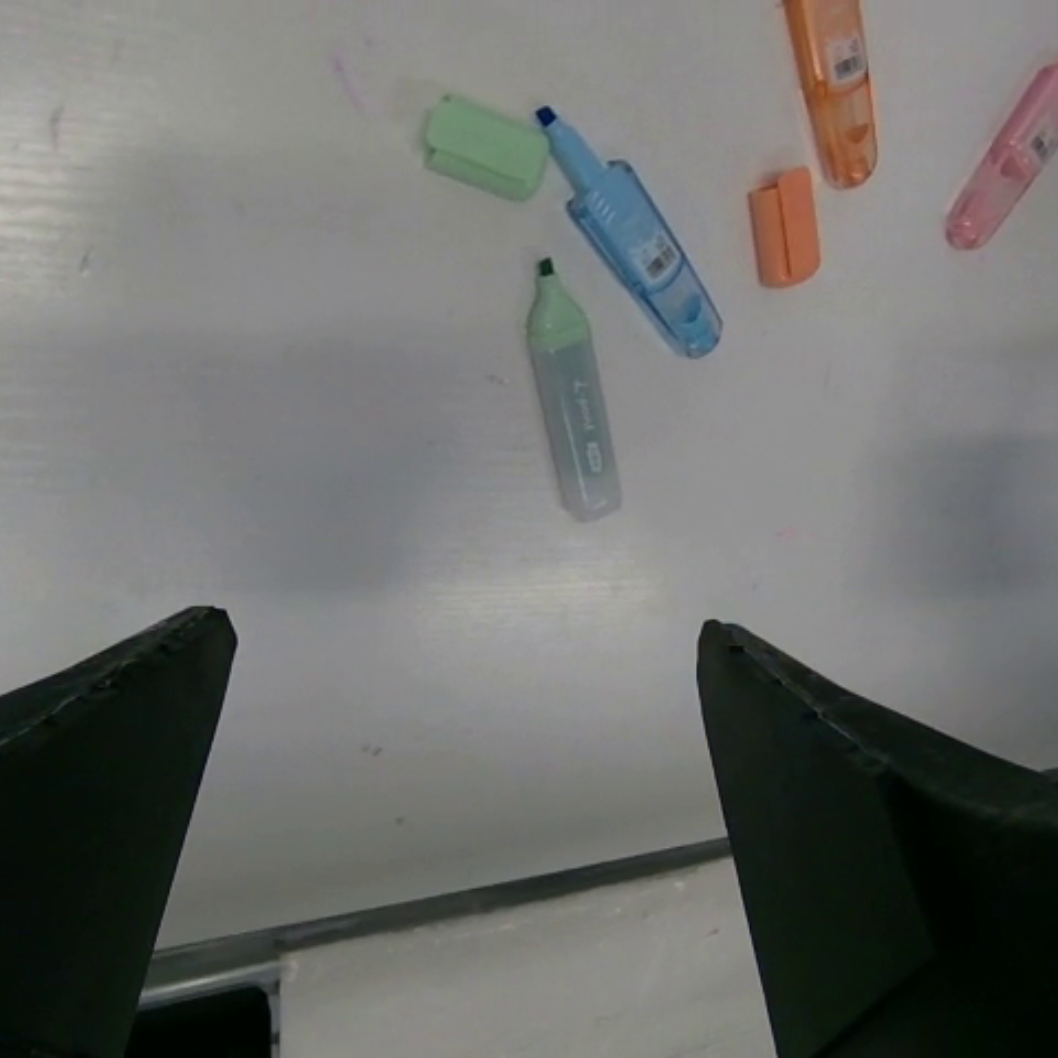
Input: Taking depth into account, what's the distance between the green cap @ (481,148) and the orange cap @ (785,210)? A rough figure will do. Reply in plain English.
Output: 13 cm or so.
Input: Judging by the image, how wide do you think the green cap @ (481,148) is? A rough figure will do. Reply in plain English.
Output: The green cap @ (481,148): about 2 cm.
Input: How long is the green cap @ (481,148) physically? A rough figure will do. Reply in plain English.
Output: It's 4 cm long.
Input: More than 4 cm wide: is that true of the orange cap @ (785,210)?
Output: no
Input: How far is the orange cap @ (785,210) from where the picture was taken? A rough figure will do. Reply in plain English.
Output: 33 cm from the camera.
